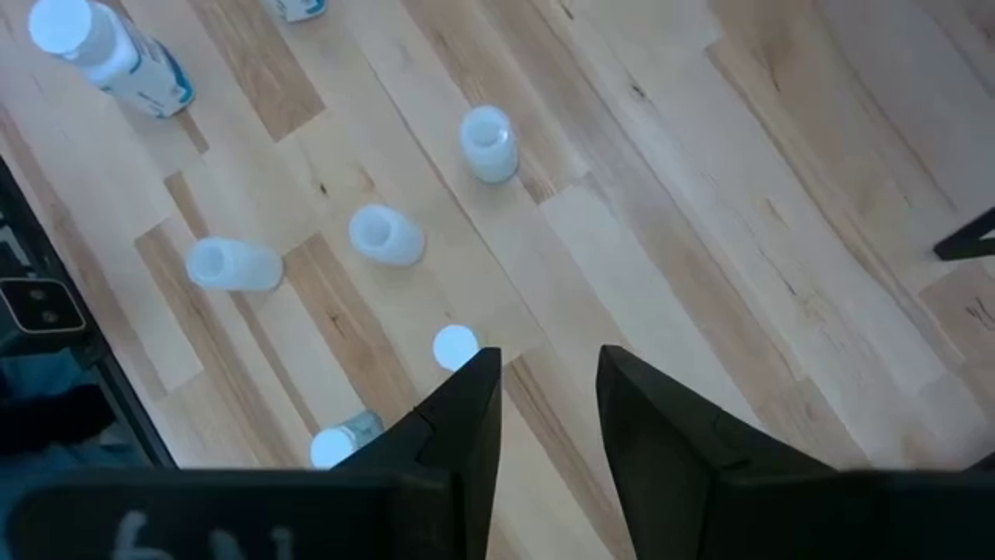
Width-wise, the small bottle at <229, 263> comes in at 3.2cm.
The depth at the small bottle at <229, 263> is 30.6cm.
The physical length of the small bottle at <229, 263> comes to roughly 6.2cm.
